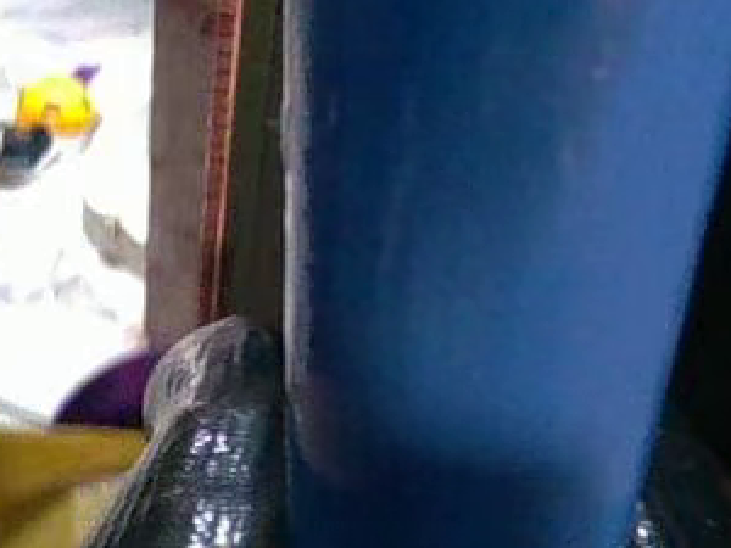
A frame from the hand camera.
In camera coordinates, pixel (203, 164) has a depth of 109 centimetres.
From the lens, pixel (247, 69) is about 103 centimetres away.
The scene depth at pixel (144, 539) is 6 centimetres.
Looking through the camera, pixel (205, 88) is about 105 centimetres away.
From the look of it, pixel (252, 442) is 7 centimetres from the camera.
When pixel (183, 230) and pixel (576, 378) are compared by distance to the camera, the closer is pixel (576, 378).
In the real scene, pixel (576, 378) and pixel (203, 164) are separated by 106 centimetres, point to point.
